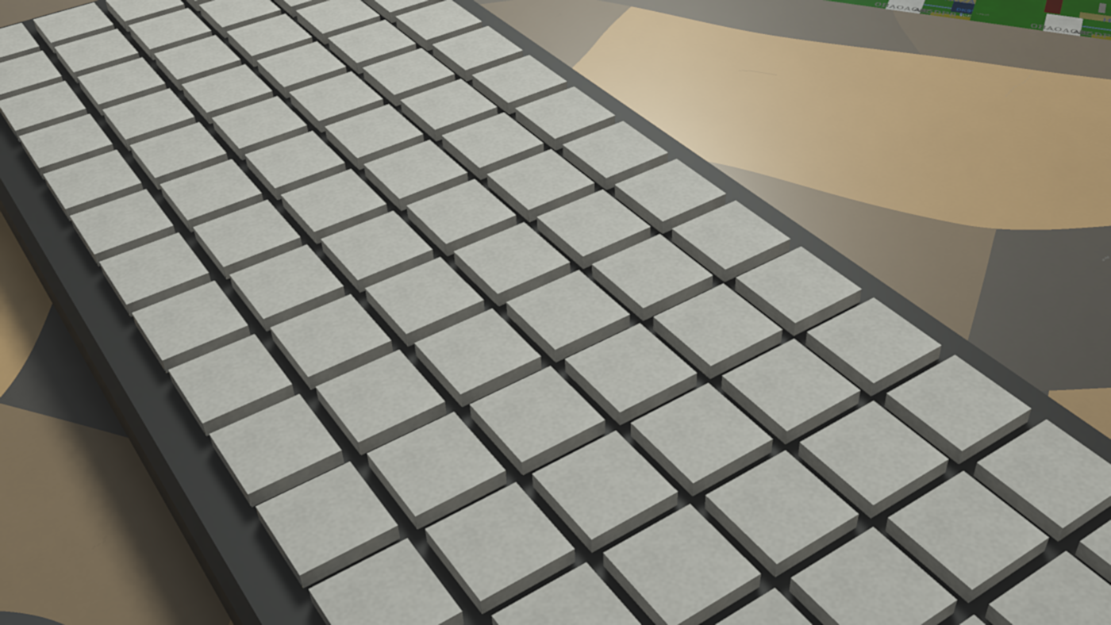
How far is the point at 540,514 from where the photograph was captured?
0.605ft

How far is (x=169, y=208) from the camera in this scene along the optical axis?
0.256 meters

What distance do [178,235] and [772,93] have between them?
15.1 cm

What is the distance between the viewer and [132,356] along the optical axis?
22.0 centimetres

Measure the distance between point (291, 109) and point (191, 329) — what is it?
8.2 cm

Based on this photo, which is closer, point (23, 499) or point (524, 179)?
point (23, 499)

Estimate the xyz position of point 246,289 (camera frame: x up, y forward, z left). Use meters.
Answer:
(0.004, 0.229, 0.058)

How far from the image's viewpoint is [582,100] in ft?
0.910

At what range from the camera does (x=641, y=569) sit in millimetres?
176

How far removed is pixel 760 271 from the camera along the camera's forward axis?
227 millimetres

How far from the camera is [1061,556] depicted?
0.574ft

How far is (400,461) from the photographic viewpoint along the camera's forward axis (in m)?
0.194

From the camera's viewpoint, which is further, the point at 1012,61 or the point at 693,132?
the point at 1012,61

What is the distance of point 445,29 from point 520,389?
0.435ft

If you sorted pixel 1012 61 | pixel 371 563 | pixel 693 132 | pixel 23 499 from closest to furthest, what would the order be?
1. pixel 371 563
2. pixel 23 499
3. pixel 693 132
4. pixel 1012 61

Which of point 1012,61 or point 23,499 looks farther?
point 1012,61

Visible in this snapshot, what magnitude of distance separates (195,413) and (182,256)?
4.5cm

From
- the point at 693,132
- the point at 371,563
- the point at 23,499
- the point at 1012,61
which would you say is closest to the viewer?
the point at 371,563

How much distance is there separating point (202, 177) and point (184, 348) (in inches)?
2.18

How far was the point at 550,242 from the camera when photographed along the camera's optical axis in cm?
24.2

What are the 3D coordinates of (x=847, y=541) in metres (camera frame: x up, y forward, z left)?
(-0.034, 0.182, -0.043)

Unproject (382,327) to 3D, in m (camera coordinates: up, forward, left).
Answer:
(-0.003, 0.224, 0.031)

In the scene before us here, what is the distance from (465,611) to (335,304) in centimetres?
7.1
